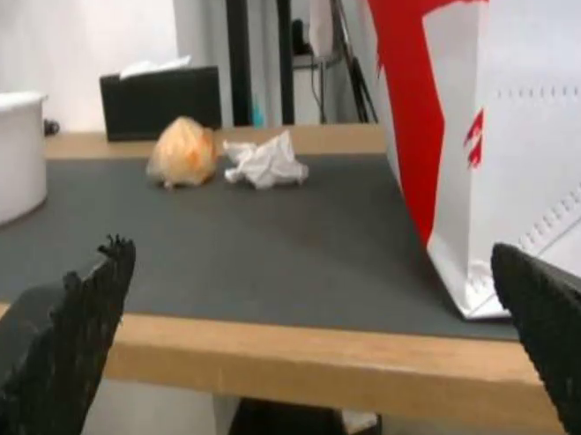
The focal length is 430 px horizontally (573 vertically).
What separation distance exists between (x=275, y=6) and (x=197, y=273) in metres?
1.30

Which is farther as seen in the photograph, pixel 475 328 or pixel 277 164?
pixel 277 164

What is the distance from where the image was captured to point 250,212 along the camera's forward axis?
0.43m

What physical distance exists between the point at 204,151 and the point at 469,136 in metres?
0.36

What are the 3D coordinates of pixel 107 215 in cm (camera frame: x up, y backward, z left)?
(0.2, -45.0, 19.3)

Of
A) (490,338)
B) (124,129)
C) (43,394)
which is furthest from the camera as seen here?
(124,129)

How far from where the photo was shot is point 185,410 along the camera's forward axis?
1.14m

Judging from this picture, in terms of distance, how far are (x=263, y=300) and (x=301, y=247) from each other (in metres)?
0.08

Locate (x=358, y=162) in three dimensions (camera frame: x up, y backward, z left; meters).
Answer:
(0.054, -0.575, -0.088)

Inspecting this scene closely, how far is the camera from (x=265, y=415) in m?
1.33

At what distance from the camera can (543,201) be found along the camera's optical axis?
0.736ft

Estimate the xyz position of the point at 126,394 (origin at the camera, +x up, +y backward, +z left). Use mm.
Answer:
(-371, -1173, 459)

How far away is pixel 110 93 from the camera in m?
0.84

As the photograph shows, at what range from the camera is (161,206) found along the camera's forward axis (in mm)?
461

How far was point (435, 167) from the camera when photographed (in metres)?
0.26

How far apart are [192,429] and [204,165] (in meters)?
0.80

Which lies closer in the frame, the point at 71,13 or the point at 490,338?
the point at 490,338

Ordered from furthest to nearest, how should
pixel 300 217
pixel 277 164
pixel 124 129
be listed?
pixel 124 129
pixel 277 164
pixel 300 217

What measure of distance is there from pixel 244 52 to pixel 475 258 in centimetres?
87.9

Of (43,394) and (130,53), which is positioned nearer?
(43,394)

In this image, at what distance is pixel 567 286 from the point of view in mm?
96

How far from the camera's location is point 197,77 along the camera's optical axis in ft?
2.65

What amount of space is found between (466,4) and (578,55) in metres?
0.06
